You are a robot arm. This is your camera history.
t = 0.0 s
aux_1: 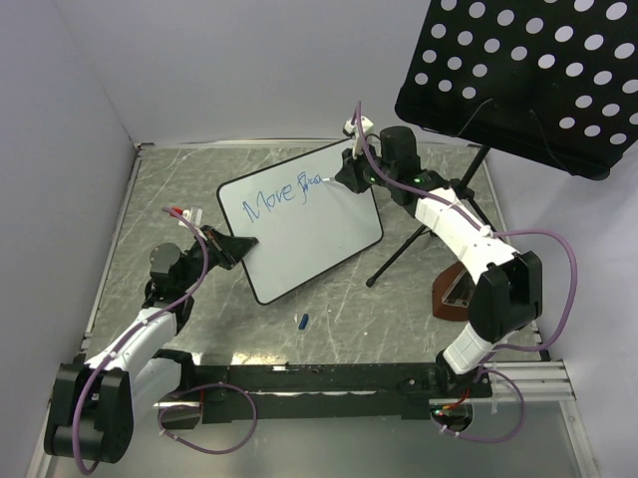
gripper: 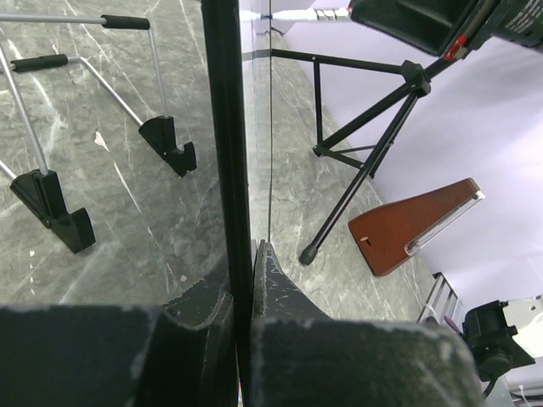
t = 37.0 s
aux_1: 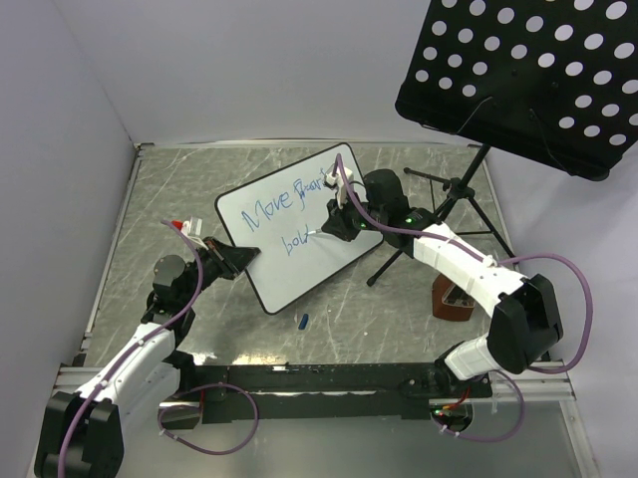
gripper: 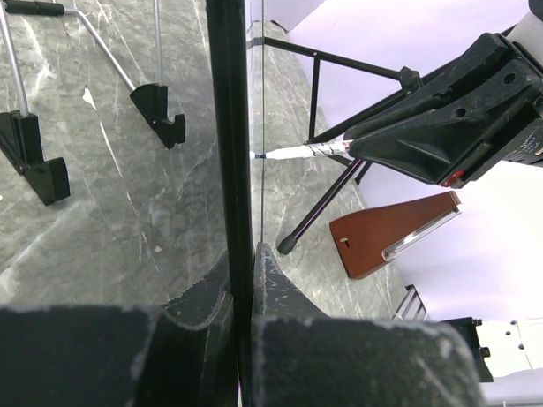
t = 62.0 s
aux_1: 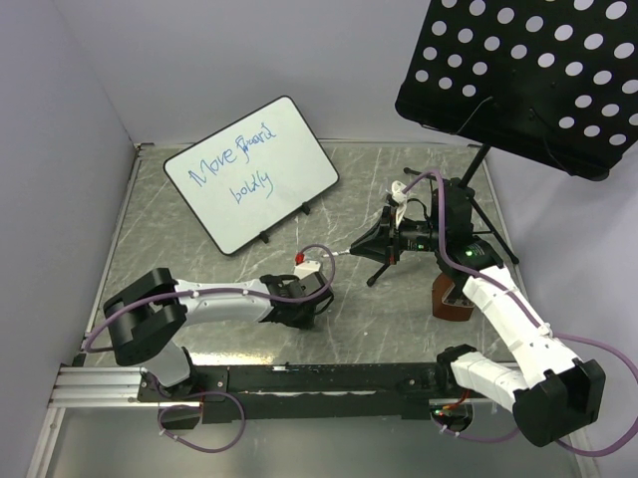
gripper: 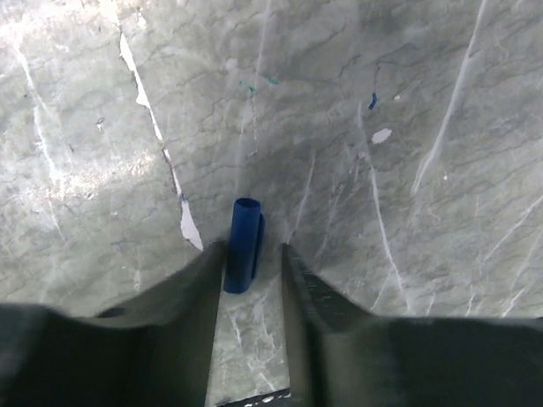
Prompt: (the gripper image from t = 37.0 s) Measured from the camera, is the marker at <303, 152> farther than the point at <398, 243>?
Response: no

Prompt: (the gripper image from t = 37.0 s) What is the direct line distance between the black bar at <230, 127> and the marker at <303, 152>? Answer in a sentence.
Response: I get 20.6 centimeters.

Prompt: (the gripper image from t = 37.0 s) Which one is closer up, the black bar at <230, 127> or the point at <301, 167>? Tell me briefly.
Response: Looks like the black bar at <230, 127>.

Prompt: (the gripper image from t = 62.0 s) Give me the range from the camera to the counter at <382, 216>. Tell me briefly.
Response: Around 15.7 centimeters.

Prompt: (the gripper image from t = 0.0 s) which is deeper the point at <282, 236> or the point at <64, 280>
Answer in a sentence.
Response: The point at <282, 236> is the farther one.

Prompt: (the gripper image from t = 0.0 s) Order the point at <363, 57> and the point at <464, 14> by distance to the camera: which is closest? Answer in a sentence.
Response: The point at <464, 14> is closer.

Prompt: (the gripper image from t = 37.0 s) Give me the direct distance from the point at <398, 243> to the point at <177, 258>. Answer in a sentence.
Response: I'd say 36.5 centimeters.

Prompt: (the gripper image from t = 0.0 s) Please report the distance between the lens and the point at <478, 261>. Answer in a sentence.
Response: It's roughly 77.2 centimeters from the lens.

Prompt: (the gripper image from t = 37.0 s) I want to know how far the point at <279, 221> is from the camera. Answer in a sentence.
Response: It's roughly 49.9 centimeters from the lens.

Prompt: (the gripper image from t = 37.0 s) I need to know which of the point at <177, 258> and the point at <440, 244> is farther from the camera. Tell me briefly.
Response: the point at <440, 244>

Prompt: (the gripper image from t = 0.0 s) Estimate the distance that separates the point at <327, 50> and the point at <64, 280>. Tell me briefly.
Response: Close to 79.3 centimeters.

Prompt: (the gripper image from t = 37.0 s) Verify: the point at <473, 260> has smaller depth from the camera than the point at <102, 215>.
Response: no

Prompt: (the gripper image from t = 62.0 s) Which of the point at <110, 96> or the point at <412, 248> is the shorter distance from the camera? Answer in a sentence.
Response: The point at <110, 96> is closest.

